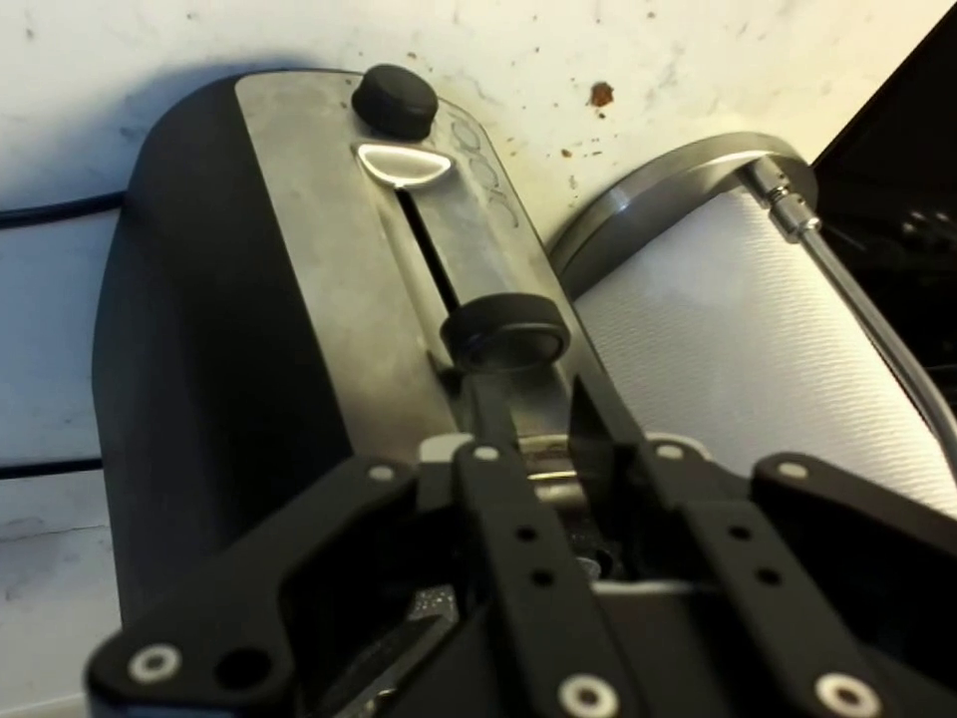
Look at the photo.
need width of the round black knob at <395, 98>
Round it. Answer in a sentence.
The width across the round black knob at <395, 98> works out to 3 centimeters.
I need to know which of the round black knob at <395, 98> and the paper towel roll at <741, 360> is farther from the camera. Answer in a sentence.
From the camera's viewpoint, the farther of the round black knob at <395, 98> and the paper towel roll at <741, 360> is the paper towel roll.
